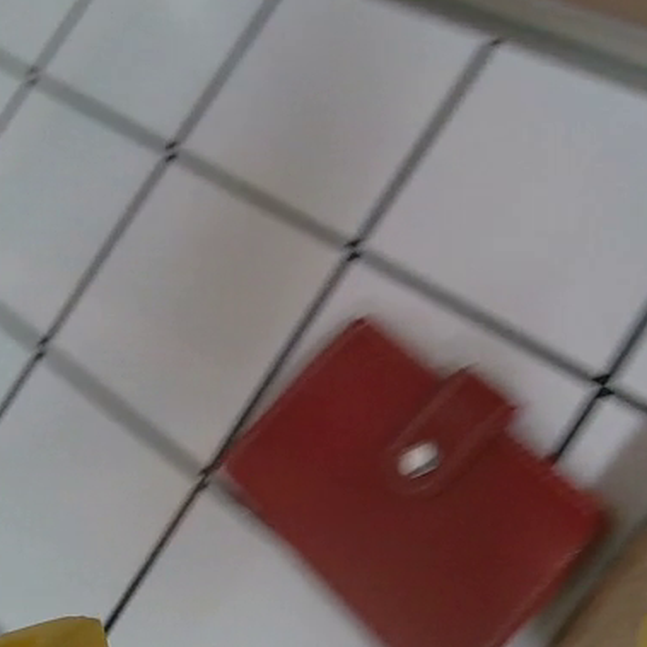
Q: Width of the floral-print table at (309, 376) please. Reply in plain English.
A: This image doesn't seem to have a floral-print table in it.
Q: Measure the width of the red wallet at (417, 499) from the image. Reply in plain English.
A: The width across the red wallet at (417, 499) works out to 10.4 cm.
